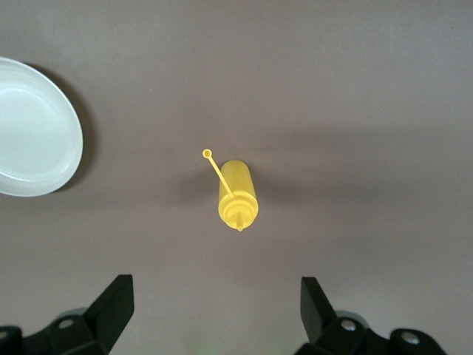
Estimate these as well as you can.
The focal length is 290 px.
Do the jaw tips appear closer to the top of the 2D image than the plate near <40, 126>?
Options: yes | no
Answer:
no
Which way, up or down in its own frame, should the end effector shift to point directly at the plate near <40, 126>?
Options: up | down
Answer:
up
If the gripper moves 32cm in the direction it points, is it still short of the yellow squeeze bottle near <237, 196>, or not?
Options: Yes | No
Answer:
No
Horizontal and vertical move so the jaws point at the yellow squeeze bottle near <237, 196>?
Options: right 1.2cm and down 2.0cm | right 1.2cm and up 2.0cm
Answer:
right 1.2cm and up 2.0cm
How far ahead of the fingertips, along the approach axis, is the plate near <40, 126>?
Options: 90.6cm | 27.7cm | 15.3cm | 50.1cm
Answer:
27.7cm
